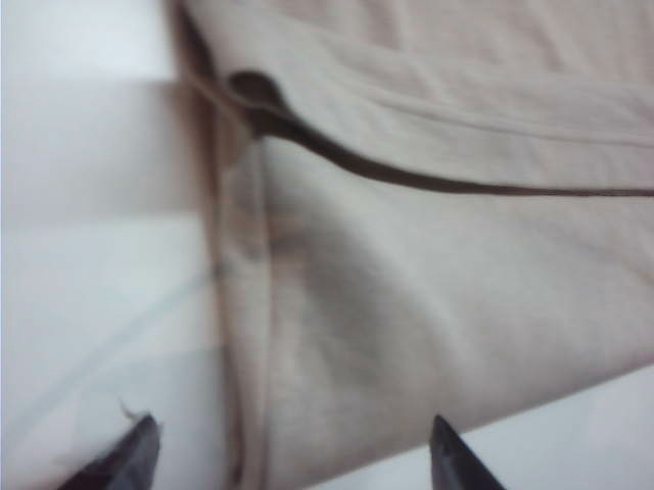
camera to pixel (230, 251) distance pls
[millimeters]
Depth: 130 millimeters.

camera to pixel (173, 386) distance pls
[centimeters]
Depth: 12.1 centimeters.

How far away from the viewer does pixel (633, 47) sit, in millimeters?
It's about 226 millimeters away.

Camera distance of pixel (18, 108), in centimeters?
I'd say 11.0 centimeters.

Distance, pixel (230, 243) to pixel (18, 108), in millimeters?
It's about 59 millimeters.

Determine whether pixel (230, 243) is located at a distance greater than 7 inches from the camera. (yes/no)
No

